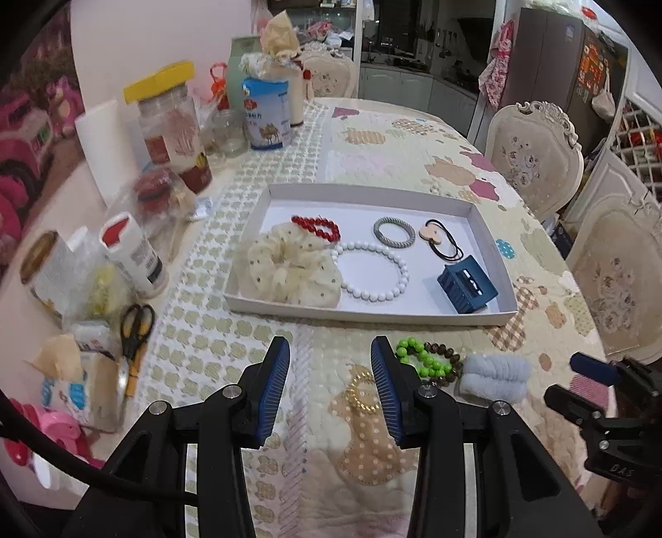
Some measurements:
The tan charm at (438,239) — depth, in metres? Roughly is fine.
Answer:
About 0.34 metres.
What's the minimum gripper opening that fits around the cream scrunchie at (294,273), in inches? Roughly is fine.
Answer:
About 5 inches.
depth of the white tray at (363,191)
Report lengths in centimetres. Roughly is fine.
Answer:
About 37 centimetres.
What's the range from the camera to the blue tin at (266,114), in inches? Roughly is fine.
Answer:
About 17 inches.
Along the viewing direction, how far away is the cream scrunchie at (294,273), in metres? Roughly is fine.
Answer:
About 0.27 metres.
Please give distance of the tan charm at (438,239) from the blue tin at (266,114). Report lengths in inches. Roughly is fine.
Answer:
About 16 inches.
